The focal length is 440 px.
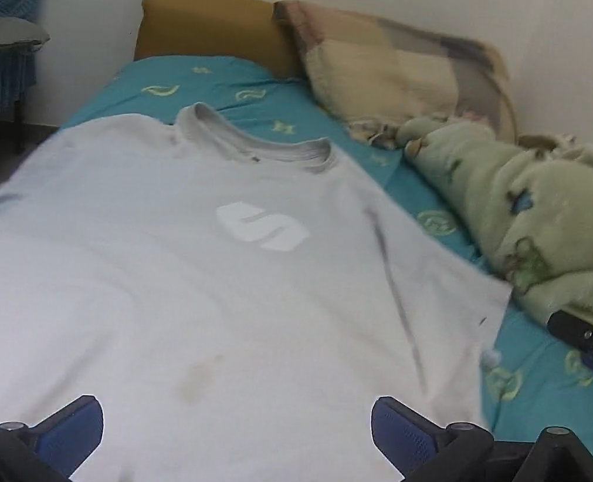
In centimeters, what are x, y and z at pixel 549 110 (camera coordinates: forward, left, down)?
(111.2, -76.1, -40.7)

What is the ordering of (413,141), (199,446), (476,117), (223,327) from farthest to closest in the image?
1. (476,117)
2. (413,141)
3. (223,327)
4. (199,446)

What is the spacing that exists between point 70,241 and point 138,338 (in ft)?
0.450

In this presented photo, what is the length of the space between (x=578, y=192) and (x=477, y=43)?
2.427 feet

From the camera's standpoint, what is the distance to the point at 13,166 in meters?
1.123

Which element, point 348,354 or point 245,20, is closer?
point 348,354

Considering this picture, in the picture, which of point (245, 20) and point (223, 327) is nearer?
point (223, 327)

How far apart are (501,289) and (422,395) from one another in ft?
0.817

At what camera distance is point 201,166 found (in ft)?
1.847

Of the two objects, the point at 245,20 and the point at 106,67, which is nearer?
the point at 245,20

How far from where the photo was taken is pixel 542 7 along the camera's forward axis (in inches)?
43.34

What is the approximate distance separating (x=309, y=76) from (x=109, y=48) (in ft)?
1.987

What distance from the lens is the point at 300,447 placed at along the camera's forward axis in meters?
0.299

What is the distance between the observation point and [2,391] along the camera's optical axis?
0.249 meters

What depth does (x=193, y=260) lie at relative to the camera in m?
0.421

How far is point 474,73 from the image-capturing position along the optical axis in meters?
1.047

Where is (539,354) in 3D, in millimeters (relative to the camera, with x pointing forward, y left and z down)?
(526, -342, 143)

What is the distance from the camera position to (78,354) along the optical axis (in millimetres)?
298

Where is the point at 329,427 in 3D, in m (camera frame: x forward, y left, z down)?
(0.318, -0.028, 0.143)

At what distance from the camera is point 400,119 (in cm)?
94.0

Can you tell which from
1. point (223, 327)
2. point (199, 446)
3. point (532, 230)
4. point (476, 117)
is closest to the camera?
point (199, 446)

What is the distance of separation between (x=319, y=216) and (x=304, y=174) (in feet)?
0.349

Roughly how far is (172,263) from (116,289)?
6.6 cm
